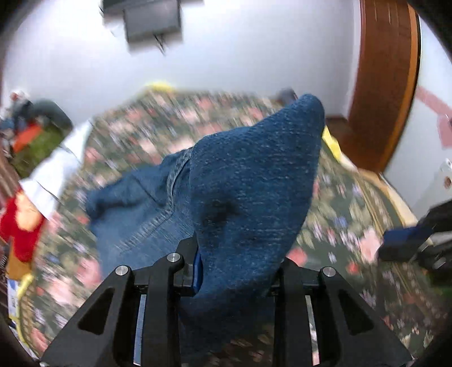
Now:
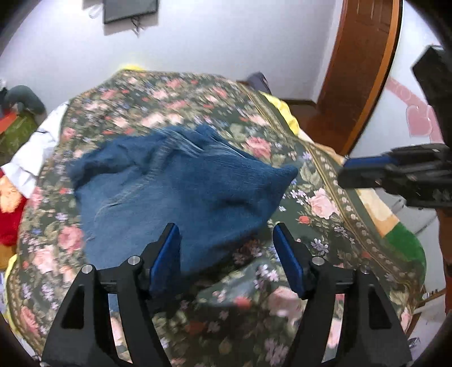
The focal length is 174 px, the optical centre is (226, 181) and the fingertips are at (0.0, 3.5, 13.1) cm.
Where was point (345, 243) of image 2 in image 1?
[392, 291]
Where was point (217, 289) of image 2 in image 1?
[254, 348]
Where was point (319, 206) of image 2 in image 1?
[369, 250]
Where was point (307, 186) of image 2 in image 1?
[357, 226]
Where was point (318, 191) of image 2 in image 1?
[368, 231]
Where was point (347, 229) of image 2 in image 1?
[394, 273]
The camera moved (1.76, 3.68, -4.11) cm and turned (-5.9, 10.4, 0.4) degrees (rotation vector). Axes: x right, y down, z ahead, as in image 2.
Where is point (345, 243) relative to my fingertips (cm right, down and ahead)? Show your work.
Match in image 1: (392, 291)
Lens distortion: too large to triangulate
Depth ≈ 20.4 cm
Right of the camera ≈ 17.9 cm
Down from the camera ≈ 9.3 cm
From the fingertips = (right, down, depth) − fingertips = (17.9, 9.3, 20.4) − (0.0, 3.5, 13.1) = (17.9, 5.8, 7.3) cm
Would closing now pinch that exact spot? no
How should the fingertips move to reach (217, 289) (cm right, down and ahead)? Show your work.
Match in image 1: (254, 348)
Lens distortion: too large to triangulate
Depth ≈ 18.0 cm
Right of the camera ≈ -1.1 cm
Down from the camera ≈ 13.0 cm
From the fingertips = (right, down, depth) − fingertips = (-1.1, 13.0, 18.0) − (0.0, 3.5, 13.1) = (-1.1, 9.5, 4.9) cm
Would closing now pinch that exact spot? no
